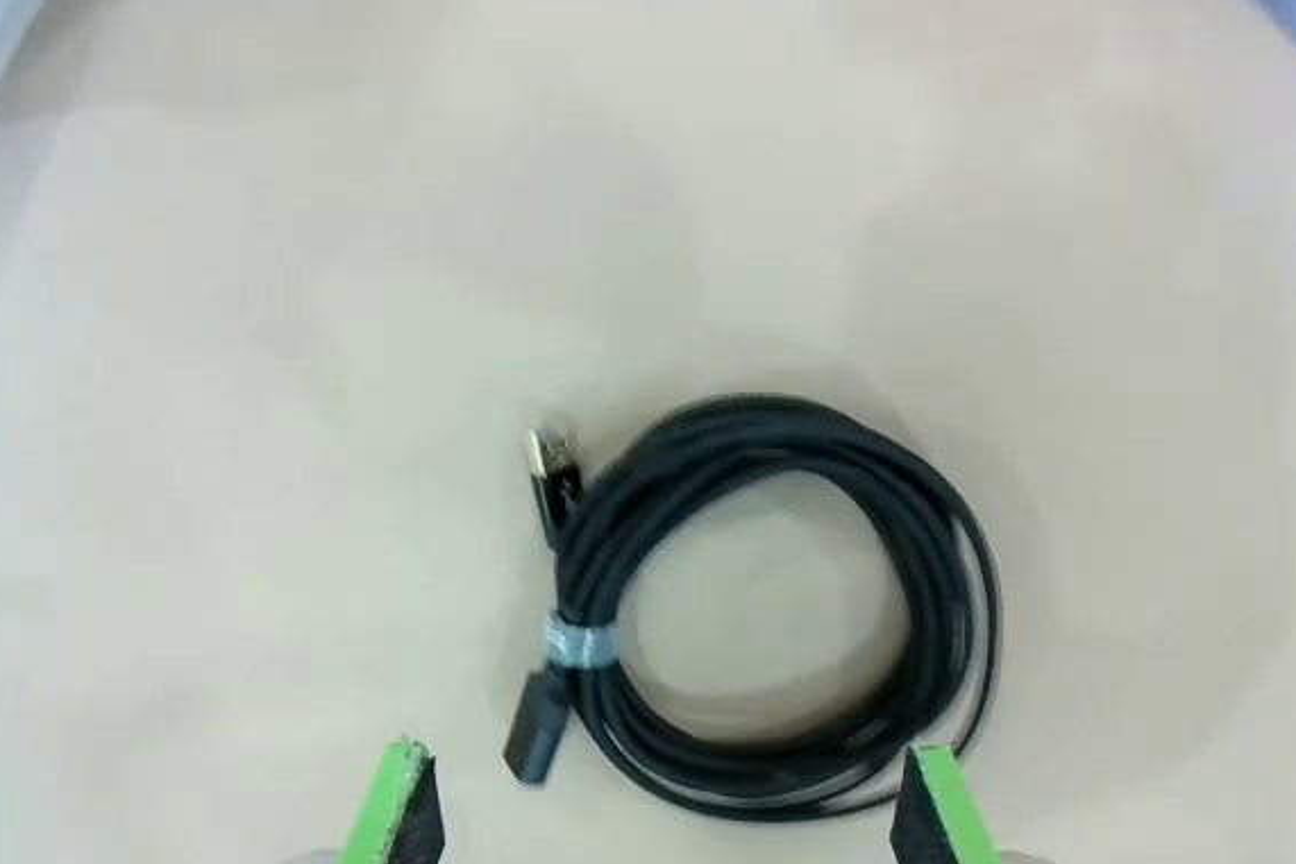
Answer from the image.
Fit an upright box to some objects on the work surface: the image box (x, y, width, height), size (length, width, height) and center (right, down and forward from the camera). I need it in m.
coiled black cable: [506, 395, 493, 426], [0.140, 0.127, 0.027], [0.036, 0.055, 0.218] m

